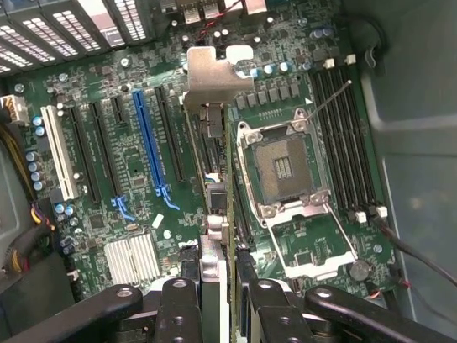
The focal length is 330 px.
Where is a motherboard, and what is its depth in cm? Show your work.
Location: (130, 169)
Endpoints: (54, 209), (368, 129)
Size in pixels = sqrt((368 - 54)^2 + (209 - 129)^2) = 324 px
Physical size ≈ 30.5 cm
Depth = focal length * physical size / size in pixels = 330 * 30.5 / 324 = 31.1 cm
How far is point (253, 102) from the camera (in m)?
0.307
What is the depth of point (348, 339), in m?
0.096
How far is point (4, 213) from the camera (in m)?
0.265
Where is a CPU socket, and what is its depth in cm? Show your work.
Location: (279, 155)
Endpoints: (273, 125), (293, 217)
Size in pixels = sqrt((293 - 273)^2 + (217 - 125)^2) = 94 px
Physical size ≈ 8.7 cm
Depth = focal length * physical size / size in pixels = 330 * 8.7 / 94 = 30.5 cm
